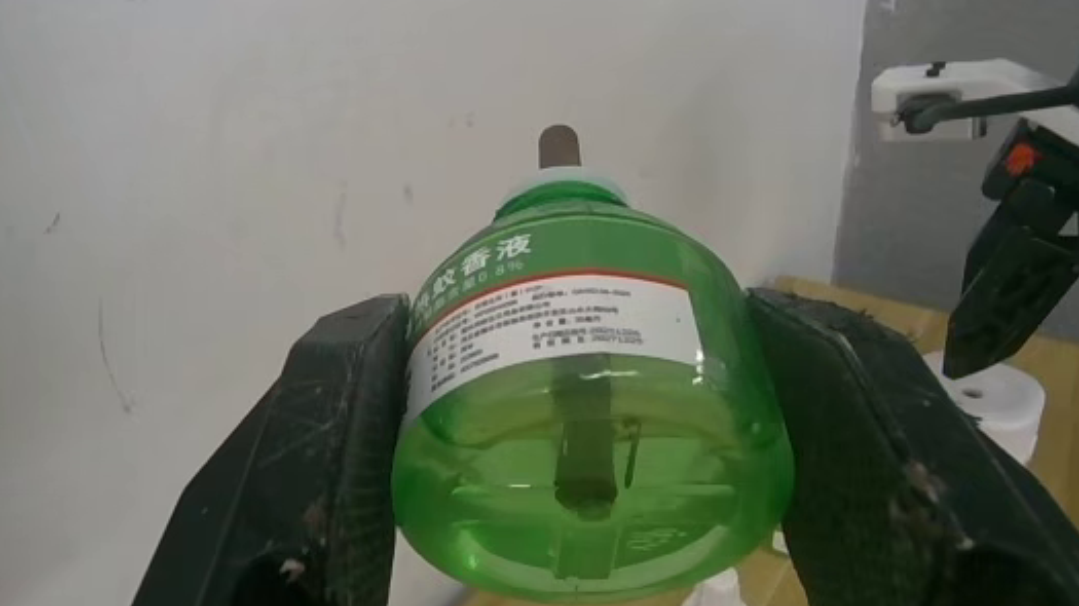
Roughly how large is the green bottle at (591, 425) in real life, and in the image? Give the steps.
Physical size: about 4.6 cm
Endpoints: (426, 282), (741, 555)
Apparent size = sqrt((741 - 426)^2 + (555 - 282)^2) = 417 px
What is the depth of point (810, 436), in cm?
7.7
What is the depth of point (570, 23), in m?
0.356
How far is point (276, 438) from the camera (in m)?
0.068
